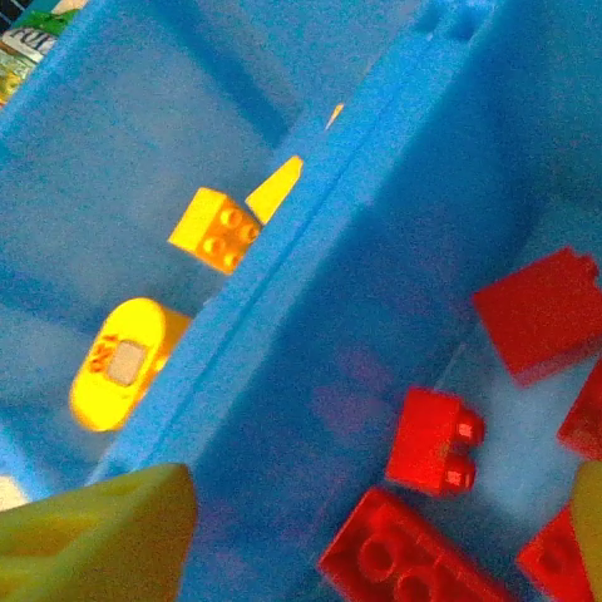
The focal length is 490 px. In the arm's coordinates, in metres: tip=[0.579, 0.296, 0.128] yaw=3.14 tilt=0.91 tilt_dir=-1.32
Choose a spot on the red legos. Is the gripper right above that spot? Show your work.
Red legos: at (549, 307)
Going straight down, the gripper lands at: (469, 502)
Error right in the image ~ 0.038 m
Error up in the image ~ 0.060 m
Image right, in the arm's axes = (cos(yaw), sin(yaw)) = (cos(3.14), sin(3.14)) = (-1.000, 0.002)
Image up, in the arm's axes = (-sin(yaw), cos(yaw)) = (-0.002, -1.000)
Move = error right * image right + error up * image up = 0.038 * (-1.000, 0.002) + 0.060 * (-0.002, -1.000) = (-0.038, -0.060) m
Goal = tip + move = (0.579, 0.296) + (-0.038, -0.060) = (0.541, 0.236) m
Distance to move = sqrt((-0.038)**2 + (-0.060)**2) = 0.071 m
Lined up (within 0.02 m)? 0.071 >= 0.02, so no
